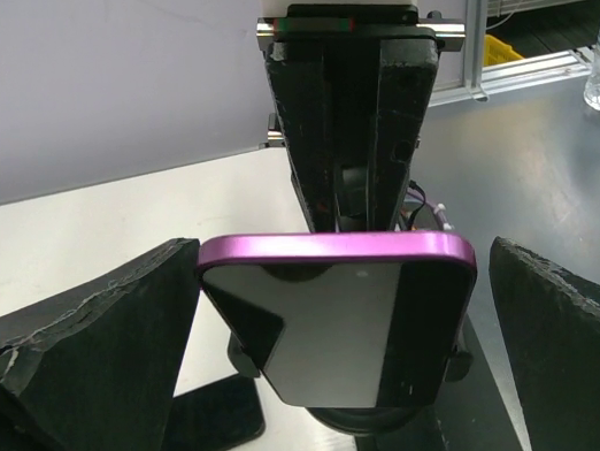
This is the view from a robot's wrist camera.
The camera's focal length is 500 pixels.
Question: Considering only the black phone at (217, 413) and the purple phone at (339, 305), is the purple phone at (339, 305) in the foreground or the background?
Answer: the foreground

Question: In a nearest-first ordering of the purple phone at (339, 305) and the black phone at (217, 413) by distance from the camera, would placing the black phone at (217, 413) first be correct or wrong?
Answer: wrong

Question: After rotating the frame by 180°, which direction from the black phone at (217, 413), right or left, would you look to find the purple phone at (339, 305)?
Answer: left

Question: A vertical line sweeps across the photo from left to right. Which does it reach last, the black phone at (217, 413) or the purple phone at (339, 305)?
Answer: the purple phone

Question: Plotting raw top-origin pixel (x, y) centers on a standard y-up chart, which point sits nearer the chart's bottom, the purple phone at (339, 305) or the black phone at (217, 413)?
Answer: the purple phone

